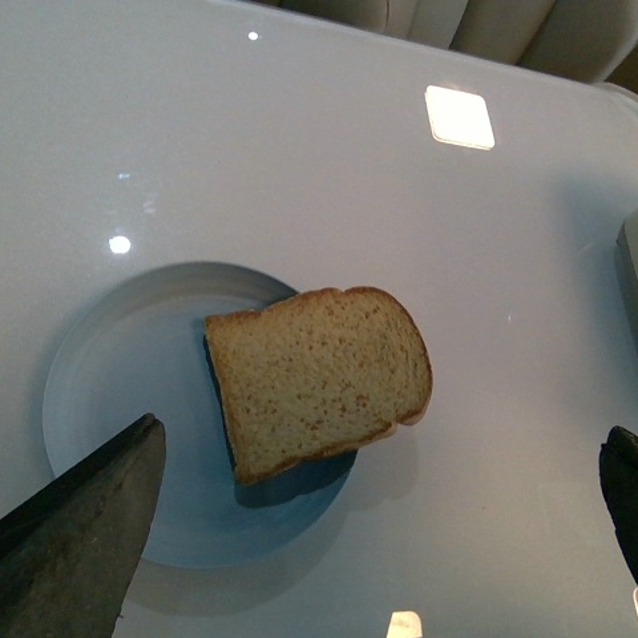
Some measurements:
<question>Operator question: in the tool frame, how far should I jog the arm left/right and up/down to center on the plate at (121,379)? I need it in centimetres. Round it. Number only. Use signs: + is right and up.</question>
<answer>[-14, -13]</answer>
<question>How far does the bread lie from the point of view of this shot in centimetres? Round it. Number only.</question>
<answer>35</answer>
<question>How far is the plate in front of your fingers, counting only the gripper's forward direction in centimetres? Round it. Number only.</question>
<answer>20</answer>
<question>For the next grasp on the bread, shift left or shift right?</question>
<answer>left</answer>
